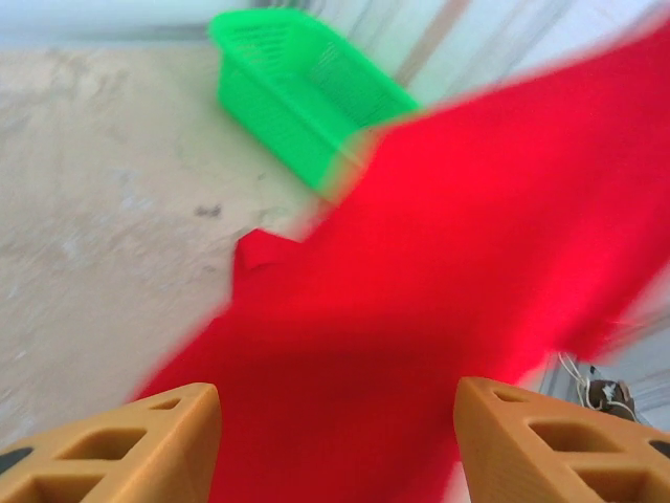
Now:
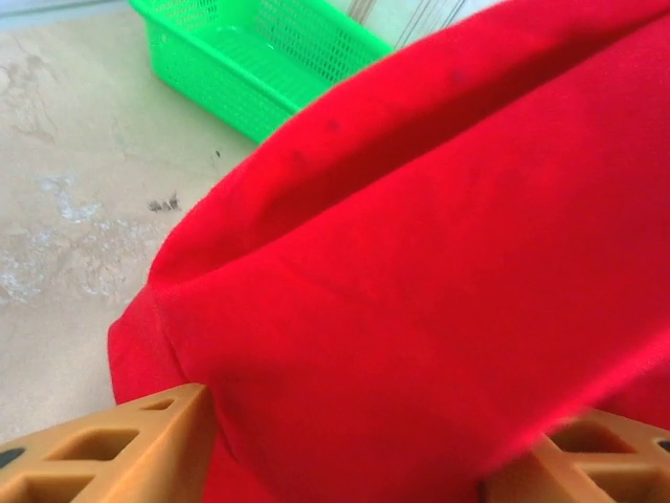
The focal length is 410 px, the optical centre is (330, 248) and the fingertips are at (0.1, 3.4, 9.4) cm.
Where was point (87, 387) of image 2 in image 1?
[118, 353]
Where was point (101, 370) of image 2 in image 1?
[131, 341]
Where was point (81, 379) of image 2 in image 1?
[114, 346]
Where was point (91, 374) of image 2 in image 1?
[124, 344]
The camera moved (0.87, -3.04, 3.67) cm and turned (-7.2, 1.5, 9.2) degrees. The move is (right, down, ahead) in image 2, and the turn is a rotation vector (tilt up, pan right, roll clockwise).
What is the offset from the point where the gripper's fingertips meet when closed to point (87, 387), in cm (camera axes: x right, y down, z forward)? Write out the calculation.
Match in image 1: (118, 353)
Lens distortion: small
Without the rotation = (118, 353) rotated by (7.2, -1.5, -9.2) degrees = (126, 333)
Parallax in y = 333 - 387 = -54 px
Pixels from centre = 333 - 248 = 85 px
Depth = (focal length × move down - pixels from centre × move ahead) / parallax = (410 × (-3.04) - 85 × 3.67) / (-54) = (-1246.4 - 311.95) / (-54) = -1558.35 / (-54) = 28.9 cm
Right of the camera ≈ -17.4 cm
Down from the camera ≈ 9.9 cm
From the fingertips = (right, down, depth) - fingertips = (-17.4, 9.9, 28.9) - (0.1, 3.4, 9.4) = (-17.5, 6.5, 19.5) cm
Is that point where the fingertips would close? no
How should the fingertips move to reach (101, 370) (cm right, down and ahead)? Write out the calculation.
Match in image 1: (131, 341)
Lens distortion: small
Without the rotation = (131, 341) rotated by (7.2, -1.5, -9.2) degrees = (136, 320)
Parallax in y = 320 - 370 = -50 px
Pixels from centre = 320 - 248 = 72 px
Depth = (focal length × move down - pixels from centre × move ahead) / parallax = (410 × (-3.04) - 72 × 3.67) / (-50) = (-1246.4 - 264.24) / (-50) = -1510.64 / (-50) = 30.2 cm
Right of the camera ≈ -17.2 cm
Down from the camera ≈ 9.1 cm
From the fingertips = (right, down, depth) - fingertips = (-17.2, 9.1, 30.2) - (0.1, 3.4, 9.4) = (-17.3, 5.7, 20.8) cm
Is that point where the fingertips would close? no
